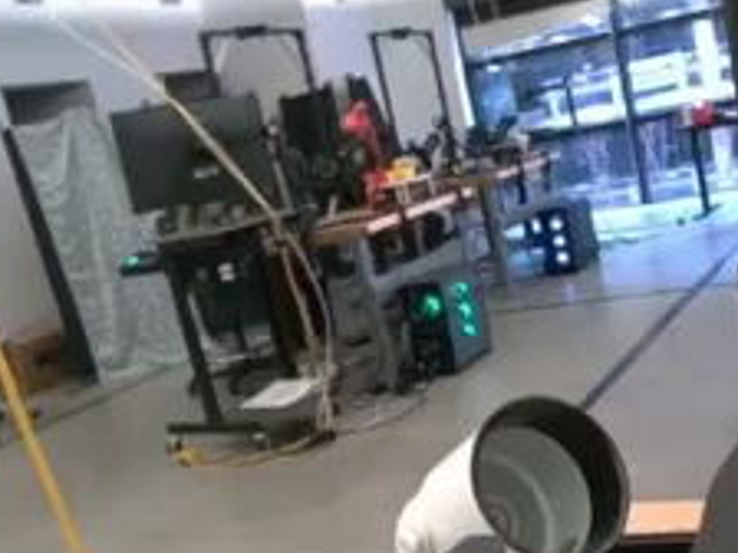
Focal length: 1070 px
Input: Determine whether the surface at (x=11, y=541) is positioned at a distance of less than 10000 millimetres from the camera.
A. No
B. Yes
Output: B
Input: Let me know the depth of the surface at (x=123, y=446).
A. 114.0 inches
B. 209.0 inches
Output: B
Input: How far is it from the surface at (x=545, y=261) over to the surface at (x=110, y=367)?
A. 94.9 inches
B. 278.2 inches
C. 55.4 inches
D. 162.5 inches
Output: A
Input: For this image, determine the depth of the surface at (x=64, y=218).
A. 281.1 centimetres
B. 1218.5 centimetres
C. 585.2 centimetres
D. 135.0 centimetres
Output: C
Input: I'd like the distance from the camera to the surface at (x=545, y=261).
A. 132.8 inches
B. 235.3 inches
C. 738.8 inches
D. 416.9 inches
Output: B
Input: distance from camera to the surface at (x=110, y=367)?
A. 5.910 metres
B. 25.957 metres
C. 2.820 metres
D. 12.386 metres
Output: A
